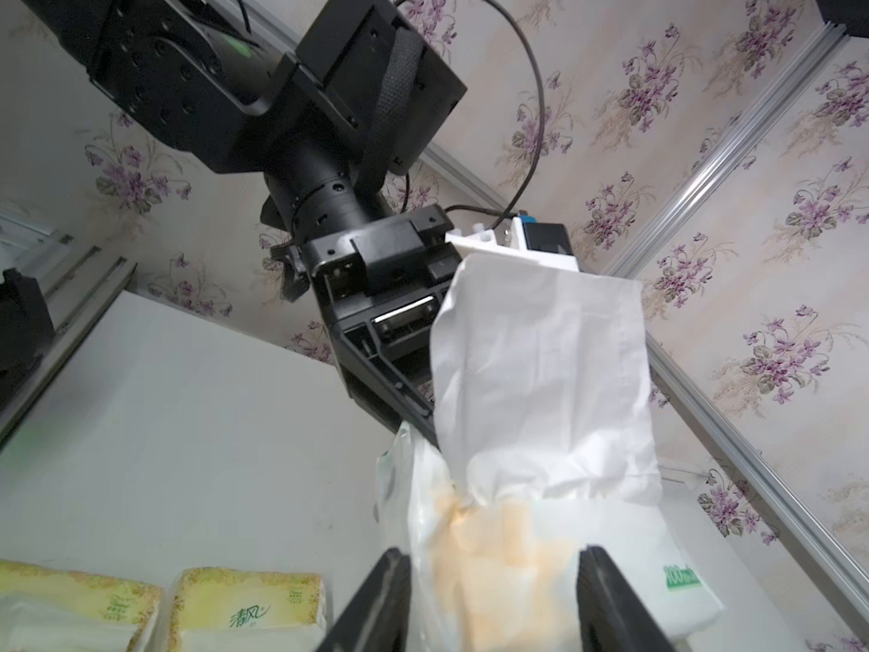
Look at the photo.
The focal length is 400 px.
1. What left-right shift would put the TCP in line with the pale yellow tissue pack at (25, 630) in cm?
left: 30.7 cm
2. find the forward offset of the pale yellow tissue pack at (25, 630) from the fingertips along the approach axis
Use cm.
9.0 cm
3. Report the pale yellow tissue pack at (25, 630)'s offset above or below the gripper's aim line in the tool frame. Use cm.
down: 18.9 cm
